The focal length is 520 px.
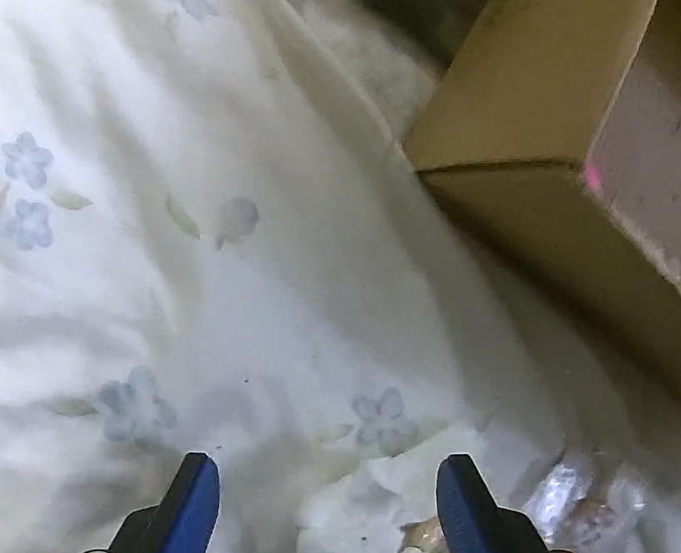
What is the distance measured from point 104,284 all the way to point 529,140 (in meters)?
0.11

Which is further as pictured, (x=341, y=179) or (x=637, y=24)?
(x=341, y=179)

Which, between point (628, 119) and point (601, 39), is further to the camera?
point (628, 119)

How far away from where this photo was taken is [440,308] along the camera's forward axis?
16.4cm

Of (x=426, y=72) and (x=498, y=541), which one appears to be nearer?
(x=498, y=541)

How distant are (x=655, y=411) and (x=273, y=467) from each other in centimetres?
18.3

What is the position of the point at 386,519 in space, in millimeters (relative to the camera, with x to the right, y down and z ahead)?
(14, 73, 143)

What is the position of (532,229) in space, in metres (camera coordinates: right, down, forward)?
(0.049, -0.013, 0.126)

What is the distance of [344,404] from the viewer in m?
0.15

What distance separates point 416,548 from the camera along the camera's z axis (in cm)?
14.3

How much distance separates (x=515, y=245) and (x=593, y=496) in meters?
0.11

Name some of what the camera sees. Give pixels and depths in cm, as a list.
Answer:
- box (668,111): 20.3 cm
- small white plush (337,541): 13.8 cm
- flowered white duvet (65,195): 12.5 cm

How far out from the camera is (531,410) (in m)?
0.18

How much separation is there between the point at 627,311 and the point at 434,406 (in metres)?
0.07

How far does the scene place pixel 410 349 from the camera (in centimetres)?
15.9

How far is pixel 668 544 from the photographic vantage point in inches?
8.18

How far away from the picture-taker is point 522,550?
76mm

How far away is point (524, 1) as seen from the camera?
140mm
